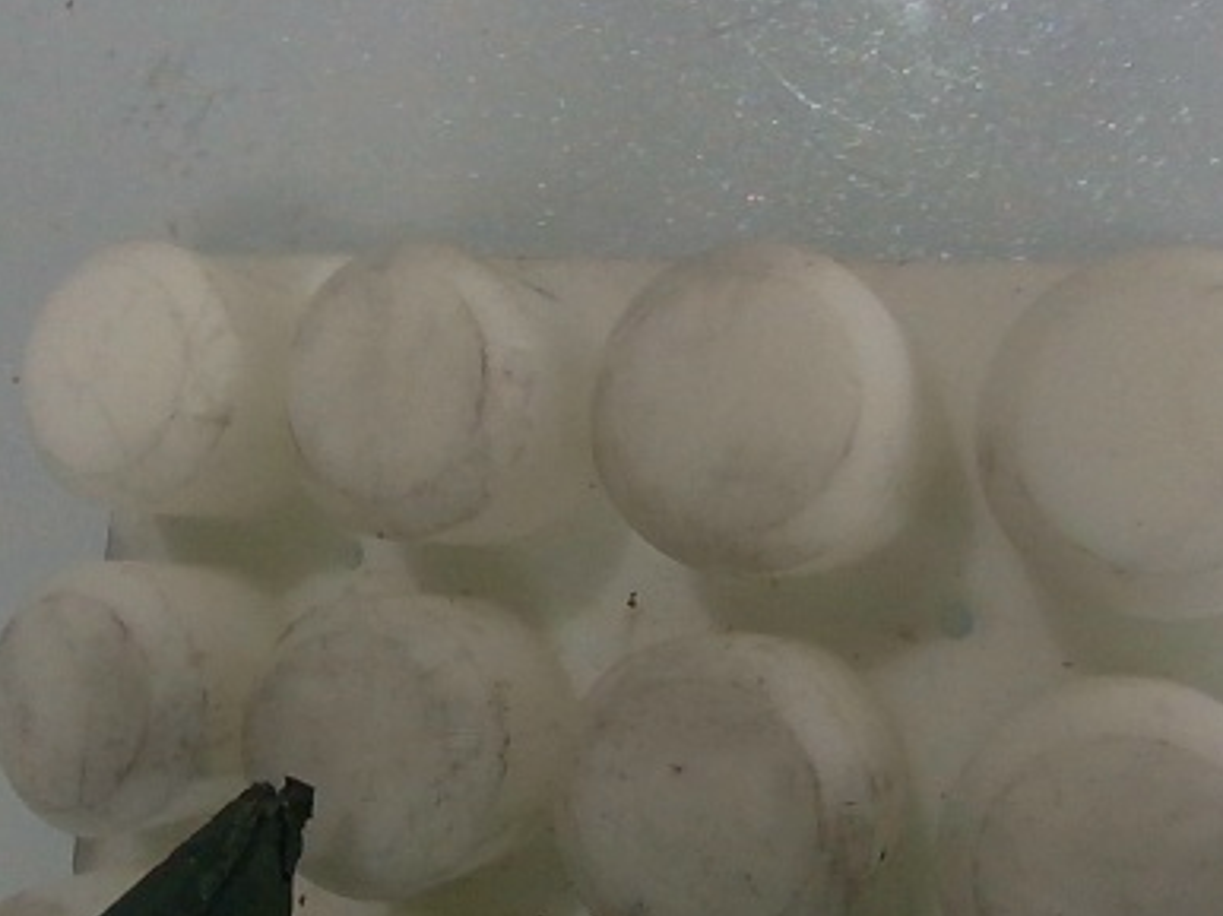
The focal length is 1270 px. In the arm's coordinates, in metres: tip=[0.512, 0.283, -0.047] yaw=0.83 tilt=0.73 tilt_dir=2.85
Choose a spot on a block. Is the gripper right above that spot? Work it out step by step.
Block: pixel (800, 670)
Where the gripper would land: (756, 795)
Gap right in the image ≈ 0.005 m
Gap up in the image ≈ 0.010 m
Image right, in the arm's axes = (cos(yaw), sin(yaw)) = (cos(0.83), sin(0.83)) = (0.675, 0.738)
Image up, in the arm's axes = (-sin(yaw), cos(yaw)) = (-0.738, 0.675)
Move = gap right * image right + gap up * image up = 0.005 * (0.675, 0.738) + 0.010 * (-0.738, 0.675) = (-0.004, 0.010) m
Goal = tip + move = (0.512, 0.283) + (-0.004, 0.010) = (0.508, 0.293) m
Length of the move = sqrt((-0.004)^2 + 0.010^2) = 0.011 m
Lined up (within 0.02 m)? 0.011 < 0.02, so yes
